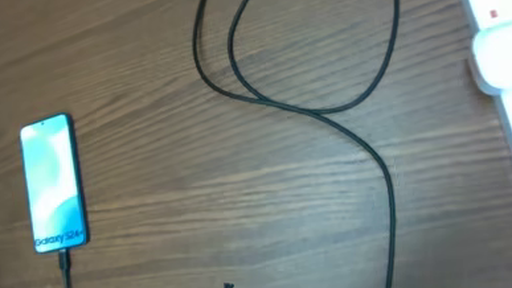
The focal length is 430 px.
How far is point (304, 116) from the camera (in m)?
0.421
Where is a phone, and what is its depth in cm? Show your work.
Pixel: (48, 143)
Edges: (44, 120), (62, 248)
Span in pixels = sqrt((62 - 44)**2 + (248 - 120)**2) = 129 px
Actual span ~ 15.5 cm
Distance from the camera = focal length * actual span / span in pixels = 430 * 15.5 / 129 = 51.7 cm
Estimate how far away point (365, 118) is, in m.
0.401
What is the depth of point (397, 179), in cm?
38.8
